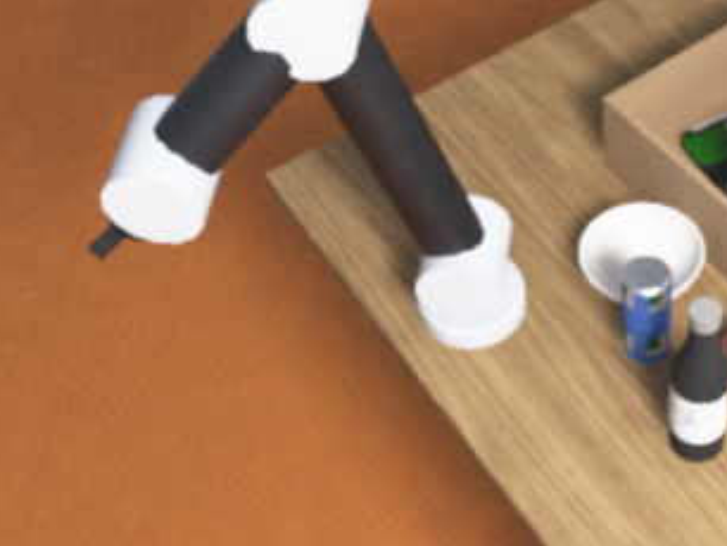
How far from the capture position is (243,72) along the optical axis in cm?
113.6

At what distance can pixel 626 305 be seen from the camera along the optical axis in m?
1.305

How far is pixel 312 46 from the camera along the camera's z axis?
1.110m

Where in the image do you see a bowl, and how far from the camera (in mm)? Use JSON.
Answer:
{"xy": [635, 238], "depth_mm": 1466}

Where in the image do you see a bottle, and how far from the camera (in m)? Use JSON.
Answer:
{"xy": [699, 385], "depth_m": 1.175}

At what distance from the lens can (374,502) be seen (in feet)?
7.534

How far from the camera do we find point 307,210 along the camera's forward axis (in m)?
1.599

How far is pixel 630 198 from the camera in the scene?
152.0 centimetres

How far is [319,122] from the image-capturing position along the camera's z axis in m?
2.927

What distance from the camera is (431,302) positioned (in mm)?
1382

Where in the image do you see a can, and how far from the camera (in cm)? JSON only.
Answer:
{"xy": [647, 307], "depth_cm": 128.5}
